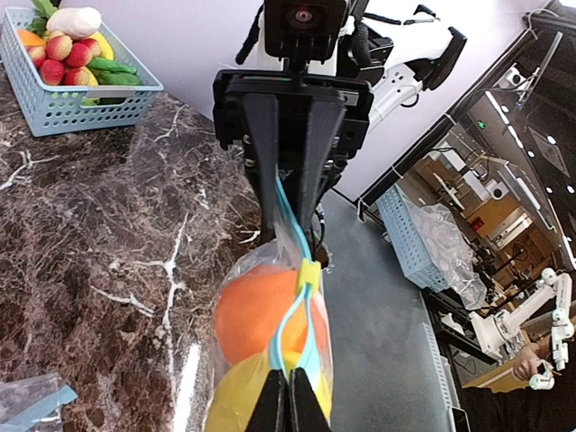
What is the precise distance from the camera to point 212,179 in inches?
19.93

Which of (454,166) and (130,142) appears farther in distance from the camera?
(454,166)

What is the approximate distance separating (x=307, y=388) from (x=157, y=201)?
365 mm

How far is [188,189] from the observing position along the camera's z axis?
44.7 centimetres

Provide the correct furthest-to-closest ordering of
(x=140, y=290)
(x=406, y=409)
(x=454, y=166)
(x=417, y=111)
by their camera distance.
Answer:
(x=454, y=166)
(x=417, y=111)
(x=406, y=409)
(x=140, y=290)

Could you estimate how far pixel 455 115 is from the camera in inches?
26.00

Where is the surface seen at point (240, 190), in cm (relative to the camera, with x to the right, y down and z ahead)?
(-6.9, -4.7, 53.8)

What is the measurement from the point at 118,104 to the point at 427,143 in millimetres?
687

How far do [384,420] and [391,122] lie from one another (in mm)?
641

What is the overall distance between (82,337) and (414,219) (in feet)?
2.277

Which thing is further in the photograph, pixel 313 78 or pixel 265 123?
pixel 313 78

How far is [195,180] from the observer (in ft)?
1.553

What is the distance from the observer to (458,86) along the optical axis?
0.625m

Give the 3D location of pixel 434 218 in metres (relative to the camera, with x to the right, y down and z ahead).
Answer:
(0.345, 0.002, 0.635)

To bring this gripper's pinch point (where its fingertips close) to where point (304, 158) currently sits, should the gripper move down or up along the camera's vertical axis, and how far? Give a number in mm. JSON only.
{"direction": "up", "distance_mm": 84}

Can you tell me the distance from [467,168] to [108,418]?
894mm

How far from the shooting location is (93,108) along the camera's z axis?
0.350m

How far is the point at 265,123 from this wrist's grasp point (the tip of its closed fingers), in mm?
125

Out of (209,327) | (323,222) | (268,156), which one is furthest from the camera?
(323,222)

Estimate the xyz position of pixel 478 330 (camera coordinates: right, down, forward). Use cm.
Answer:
(62.1, 35.5, 78.6)

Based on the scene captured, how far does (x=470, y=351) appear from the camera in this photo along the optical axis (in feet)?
2.353

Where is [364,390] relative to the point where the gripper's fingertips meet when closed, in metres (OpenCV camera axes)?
(0.120, 0.196, 0.296)

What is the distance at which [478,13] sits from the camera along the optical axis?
1.663 ft

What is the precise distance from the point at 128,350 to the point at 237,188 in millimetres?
347

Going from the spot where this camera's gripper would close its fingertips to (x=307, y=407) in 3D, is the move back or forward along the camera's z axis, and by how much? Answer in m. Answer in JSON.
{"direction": "back", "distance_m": 0.025}

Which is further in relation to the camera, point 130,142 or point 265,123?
point 130,142

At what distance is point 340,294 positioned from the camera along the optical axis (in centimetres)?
51.5
